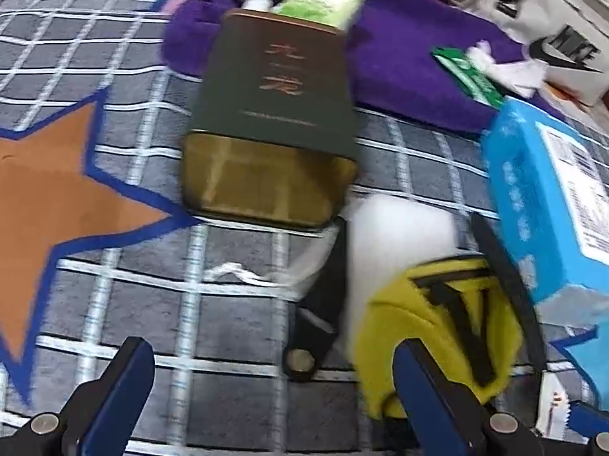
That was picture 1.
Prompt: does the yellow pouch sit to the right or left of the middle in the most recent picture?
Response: Right

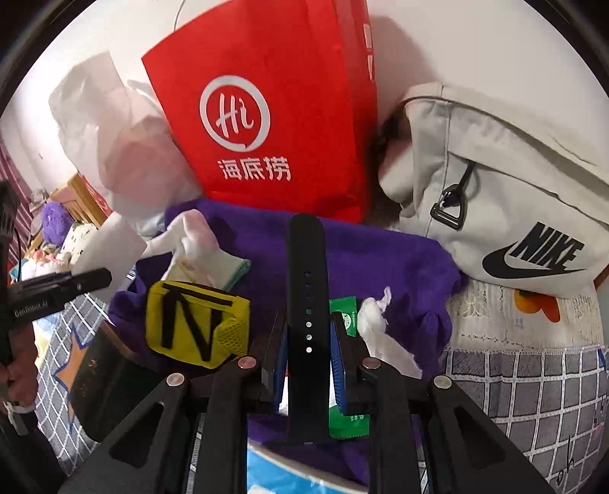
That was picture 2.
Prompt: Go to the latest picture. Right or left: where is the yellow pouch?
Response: Left

